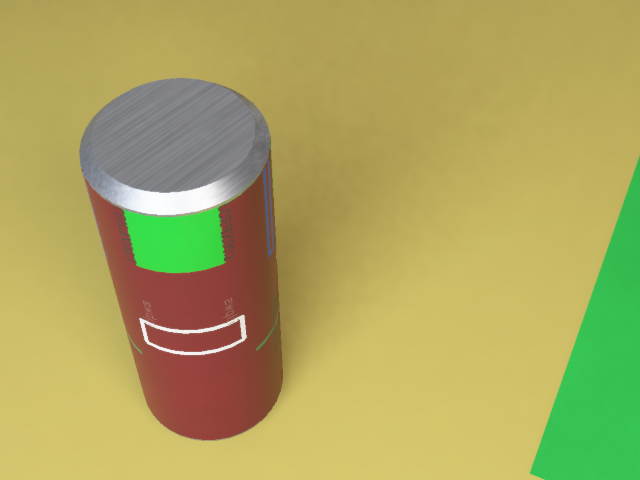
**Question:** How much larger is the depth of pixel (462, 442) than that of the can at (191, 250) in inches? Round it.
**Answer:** Close to 4 in.

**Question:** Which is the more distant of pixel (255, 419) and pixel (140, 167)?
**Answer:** Pixel (255, 419), I'd say.

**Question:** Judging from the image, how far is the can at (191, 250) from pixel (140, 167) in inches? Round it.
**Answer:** Looks like 1 in.

